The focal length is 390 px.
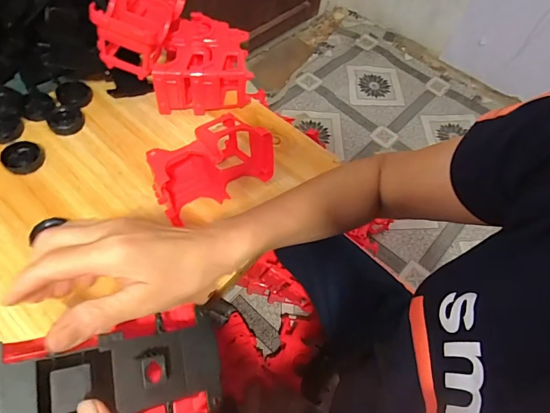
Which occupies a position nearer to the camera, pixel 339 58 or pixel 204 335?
pixel 204 335

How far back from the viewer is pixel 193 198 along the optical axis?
50.5cm

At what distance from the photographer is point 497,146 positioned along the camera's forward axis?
0.28 metres

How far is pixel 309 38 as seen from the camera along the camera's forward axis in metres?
1.66

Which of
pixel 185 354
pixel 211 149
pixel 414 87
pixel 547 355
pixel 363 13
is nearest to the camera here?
pixel 547 355

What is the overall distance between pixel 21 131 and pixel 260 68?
1.16 m

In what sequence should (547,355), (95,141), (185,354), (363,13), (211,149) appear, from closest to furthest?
(547,355)
(185,354)
(211,149)
(95,141)
(363,13)

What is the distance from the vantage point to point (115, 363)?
0.26 meters

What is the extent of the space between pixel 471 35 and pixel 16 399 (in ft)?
5.85

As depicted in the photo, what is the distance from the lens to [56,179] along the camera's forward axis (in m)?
0.50

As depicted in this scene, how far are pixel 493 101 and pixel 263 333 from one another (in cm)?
131.0

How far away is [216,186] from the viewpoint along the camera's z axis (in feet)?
1.70

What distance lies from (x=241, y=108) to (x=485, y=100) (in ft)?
4.37

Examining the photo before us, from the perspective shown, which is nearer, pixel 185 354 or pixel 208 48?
pixel 185 354

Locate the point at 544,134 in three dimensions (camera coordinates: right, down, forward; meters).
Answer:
(0.168, -0.045, 0.243)

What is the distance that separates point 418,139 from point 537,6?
2.062ft

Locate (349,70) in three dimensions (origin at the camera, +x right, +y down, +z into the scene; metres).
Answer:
(0.300, -0.548, 1.567)

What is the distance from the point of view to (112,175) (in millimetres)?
515

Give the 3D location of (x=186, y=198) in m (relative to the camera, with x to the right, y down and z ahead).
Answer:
(-0.114, -0.011, 0.503)

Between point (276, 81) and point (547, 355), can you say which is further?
point (276, 81)

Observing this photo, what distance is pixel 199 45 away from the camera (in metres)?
0.56

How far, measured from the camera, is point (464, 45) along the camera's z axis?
1.56 meters

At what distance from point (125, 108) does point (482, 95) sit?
149.1cm
